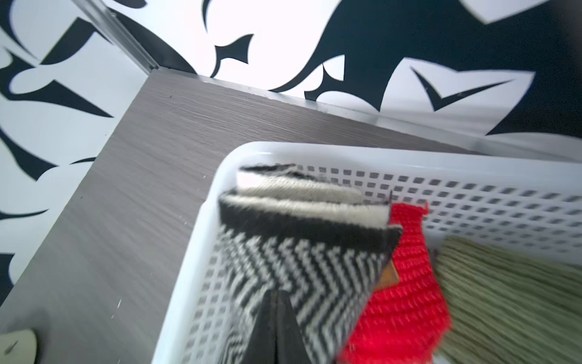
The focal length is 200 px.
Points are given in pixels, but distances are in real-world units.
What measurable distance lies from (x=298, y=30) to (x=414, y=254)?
262 millimetres

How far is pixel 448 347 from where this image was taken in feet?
0.482

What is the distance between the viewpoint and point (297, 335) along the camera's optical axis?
0.062m

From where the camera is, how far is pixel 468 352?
14.1 cm

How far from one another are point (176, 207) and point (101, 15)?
0.390 metres

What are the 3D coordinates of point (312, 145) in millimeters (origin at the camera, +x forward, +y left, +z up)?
(173, -24, 29)

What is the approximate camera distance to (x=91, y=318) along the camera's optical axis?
0.317m

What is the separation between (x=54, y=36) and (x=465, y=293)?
2.203 ft

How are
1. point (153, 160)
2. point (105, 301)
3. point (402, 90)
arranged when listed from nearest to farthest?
1. point (402, 90)
2. point (105, 301)
3. point (153, 160)

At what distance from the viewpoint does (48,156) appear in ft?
1.318

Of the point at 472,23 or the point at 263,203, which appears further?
the point at 472,23

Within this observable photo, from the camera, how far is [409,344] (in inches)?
5.49

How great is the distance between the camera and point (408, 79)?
238mm

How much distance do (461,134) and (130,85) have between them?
0.636 m

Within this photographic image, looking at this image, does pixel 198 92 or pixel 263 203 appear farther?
pixel 198 92

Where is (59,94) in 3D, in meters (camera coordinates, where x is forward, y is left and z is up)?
(0.387, 0.427, 0.156)

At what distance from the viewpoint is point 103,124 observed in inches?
17.82

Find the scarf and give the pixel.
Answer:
[299,261]
